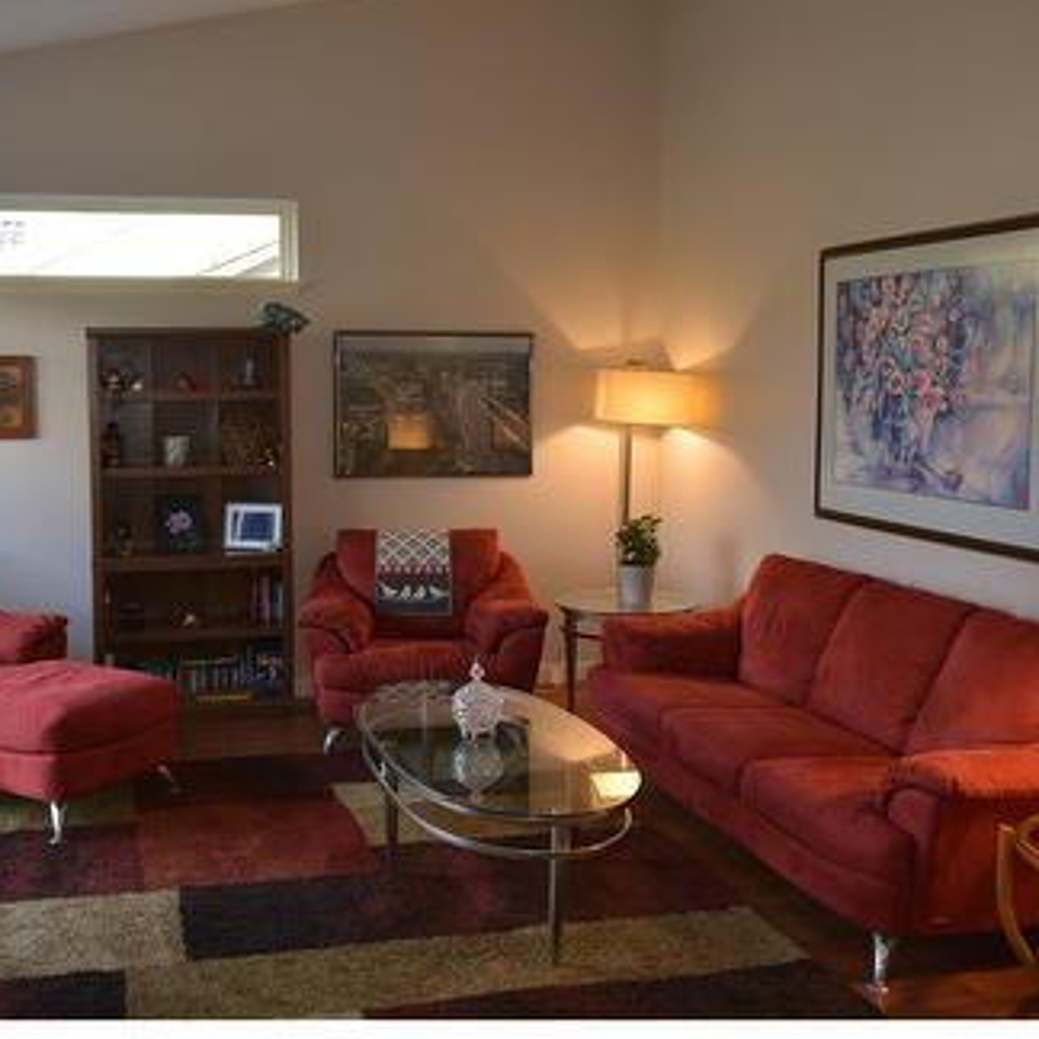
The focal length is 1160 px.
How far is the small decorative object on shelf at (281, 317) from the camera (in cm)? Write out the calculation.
Opposite edges: (259, 310), (309, 325)
Real span ≈ 22.0 cm
Span in the image = √((309 − 259)² + (325 − 310)²) = 52 px
Depth = focal length × real span ÷ span in the image = 1160 × 22.0 ÷ 52 = 490.8 cm
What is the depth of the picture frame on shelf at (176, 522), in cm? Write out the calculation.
Opposite edges: (178, 493), (178, 552)
Real span ≈ 26.5 cm
Span in the image = 552 − 493 = 59 px
Depth = focal length × real span ÷ span in the image = 1160 × 26.5 ÷ 59 = 521.0 cm
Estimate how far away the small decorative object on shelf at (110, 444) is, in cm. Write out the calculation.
Opposite edges: (112, 421), (111, 468)
Real span ≈ 20.6 cm
Span in the image = √((112 − 111)² + (468 − 421)²) = 47 px
Depth = focal length × real span ÷ span in the image = 1160 × 20.6 ÷ 47 = 508.4 cm
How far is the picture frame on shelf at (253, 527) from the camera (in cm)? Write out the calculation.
Opposite edges: (223, 527), (284, 527)
Real span ≈ 26.8 cm
Span in the image = 284 − 223 = 61 px
Depth = focal length × real span ÷ span in the image = 1160 × 26.8 ÷ 61 = 509.6 cm
